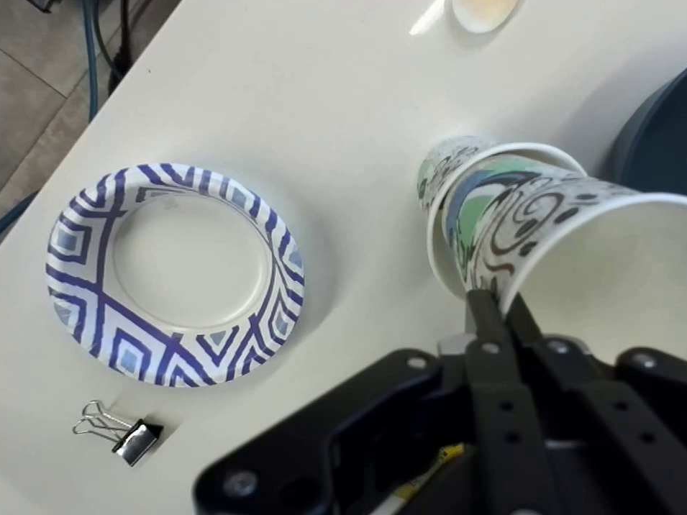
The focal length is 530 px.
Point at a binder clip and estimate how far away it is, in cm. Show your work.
Location: (134, 436)
Edge pixels: (82, 411), (149, 448)
Size in the image = sqrt((149 - 82)^2 + (448 - 411)^2) = 77 px
True size ≈ 5.6 cm
Depth = focal length * true size / size in the image = 530 * 5.6 / 77 = 38.5 cm
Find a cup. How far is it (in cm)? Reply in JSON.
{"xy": [624, 262], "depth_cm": 19.8}
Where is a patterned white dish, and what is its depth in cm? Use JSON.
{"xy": [185, 354], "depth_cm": 35.9}
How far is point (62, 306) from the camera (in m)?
0.317
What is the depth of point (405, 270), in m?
0.384
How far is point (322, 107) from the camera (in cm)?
33.1
